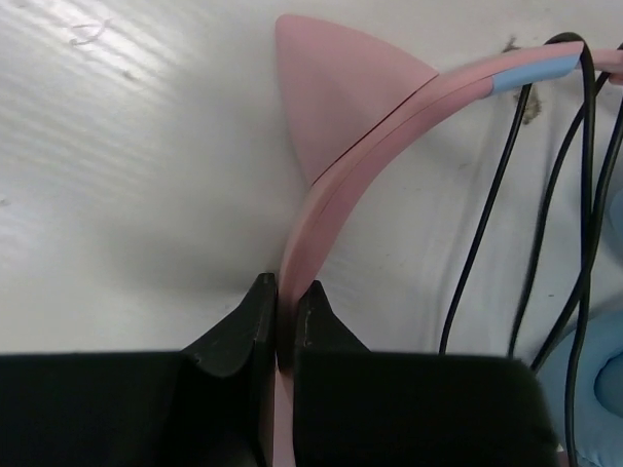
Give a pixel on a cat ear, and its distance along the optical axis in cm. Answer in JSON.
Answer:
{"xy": [333, 88], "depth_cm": 13.3}

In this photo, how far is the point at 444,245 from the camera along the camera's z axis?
167 mm

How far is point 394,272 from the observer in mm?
165

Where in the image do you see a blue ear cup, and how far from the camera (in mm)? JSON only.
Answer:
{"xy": [608, 385], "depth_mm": 148}

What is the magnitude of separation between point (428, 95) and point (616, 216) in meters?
0.120

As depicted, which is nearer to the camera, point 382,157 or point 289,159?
point 382,157

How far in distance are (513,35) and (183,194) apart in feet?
0.429

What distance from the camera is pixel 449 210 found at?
0.533 feet

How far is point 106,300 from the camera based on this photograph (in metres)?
0.140

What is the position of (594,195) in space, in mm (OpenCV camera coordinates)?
(124, -17, 177)

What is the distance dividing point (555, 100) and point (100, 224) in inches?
6.89

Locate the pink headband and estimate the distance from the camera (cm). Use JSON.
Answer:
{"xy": [338, 187], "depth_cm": 12.0}

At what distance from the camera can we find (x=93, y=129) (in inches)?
4.86

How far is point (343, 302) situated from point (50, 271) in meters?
0.106

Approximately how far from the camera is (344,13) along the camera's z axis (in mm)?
131

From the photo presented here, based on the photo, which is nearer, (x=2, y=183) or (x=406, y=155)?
(x=2, y=183)

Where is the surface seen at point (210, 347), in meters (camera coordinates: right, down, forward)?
(-0.020, 0.023, 0.080)

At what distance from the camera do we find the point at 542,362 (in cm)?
19.5

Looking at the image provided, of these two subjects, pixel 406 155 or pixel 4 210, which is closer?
pixel 4 210

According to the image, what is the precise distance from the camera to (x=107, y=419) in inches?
1.19
